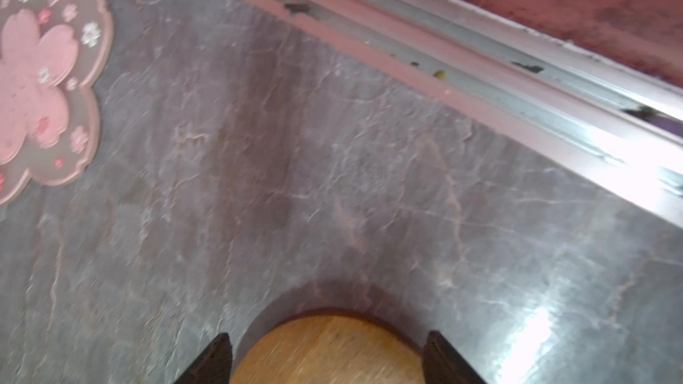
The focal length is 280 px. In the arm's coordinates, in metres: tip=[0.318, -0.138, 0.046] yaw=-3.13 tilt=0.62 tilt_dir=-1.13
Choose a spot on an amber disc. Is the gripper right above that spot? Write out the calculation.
Amber disc: at (331, 379)
Where the gripper would land: (338, 323)
Error right in the picture ≈ -0.003 m
Error up in the picture ≈ -0.024 m
Picture right, in the arm's axes = (cos(yaw), sin(yaw)) = (cos(-3.13), sin(-3.13)) = (-1.000, -0.012)
Picture up, in the arm's axes = (-sin(yaw), cos(yaw)) = (0.012, -1.000)
Move = error right × picture right + error up × picture up = -0.003 × (-1.000, -0.012) + (-0.024) × (0.012, -1.000) = (0.003, 0.024) m
New position = tip + move = (0.318, -0.138) + (0.003, 0.024) = (0.321, -0.114) m
Distance to move = √(0.003² + 0.024²) = 0.024 m
Lined up (within 0.02 m)? 0.024 ≥ 0.02, so no
